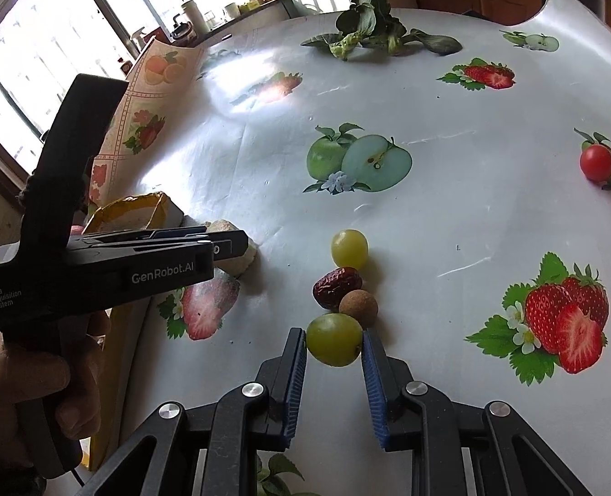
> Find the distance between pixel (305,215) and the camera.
Close to 8.6 inches.
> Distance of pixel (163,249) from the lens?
About 4.2 inches.
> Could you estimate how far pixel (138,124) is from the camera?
Looks like 16.3 inches.
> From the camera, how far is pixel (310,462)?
4.7 inches, roughly.
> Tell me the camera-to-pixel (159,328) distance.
Somewhere near 8.7 inches.
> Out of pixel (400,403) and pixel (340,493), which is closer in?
It looks like pixel (400,403) is nearer.
